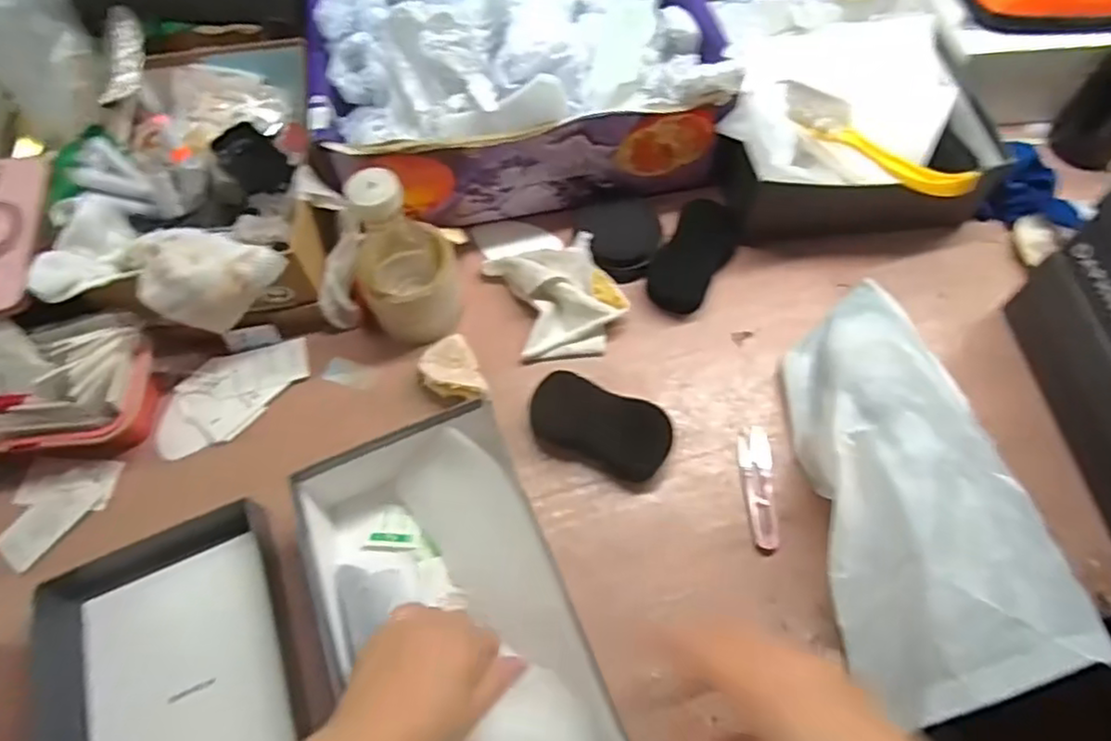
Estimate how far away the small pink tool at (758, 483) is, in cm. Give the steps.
Edges: (752, 426), (766, 555)
Real span across the view ≈ 11.1 cm
Span in the image = √((766 − 752)² + (555 − 426)²) = 130 px
Focal length ≈ 660 px
Distance = focal length × real span ÷ span in the image = 660 × 11.1 ÷ 130 = 56.4 cm
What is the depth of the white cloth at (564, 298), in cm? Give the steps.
Edges: (484, 276), (610, 276)
Real span across the view ≈ 12.3 cm
Span in the image = 610 − 484 = 126 px
Distance = focal length × real span ÷ span in the image = 660 × 12.3 ÷ 126 = 64.4 cm
